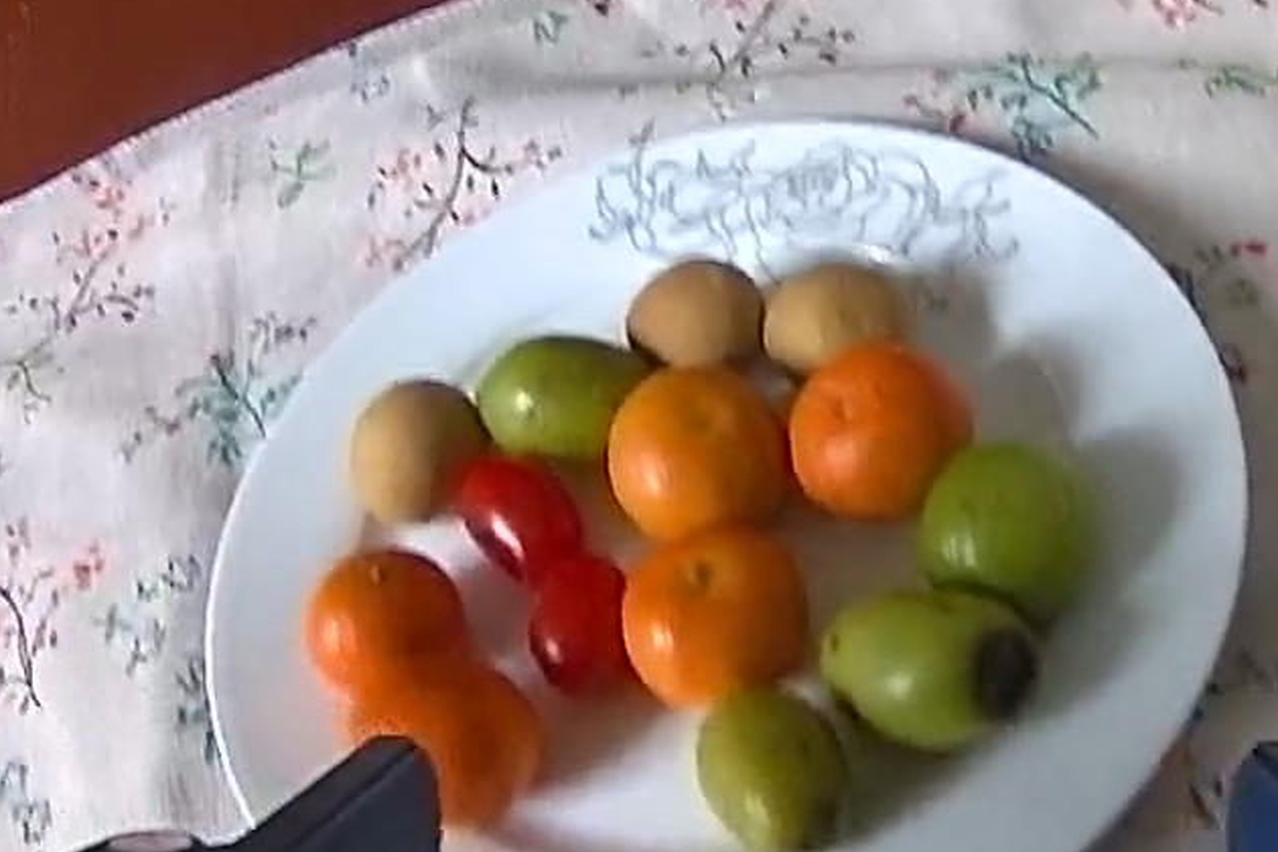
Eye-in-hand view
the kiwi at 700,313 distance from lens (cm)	29.3
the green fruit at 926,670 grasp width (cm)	3.5
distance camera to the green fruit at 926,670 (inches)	9.1
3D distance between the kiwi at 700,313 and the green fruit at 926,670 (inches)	3.7
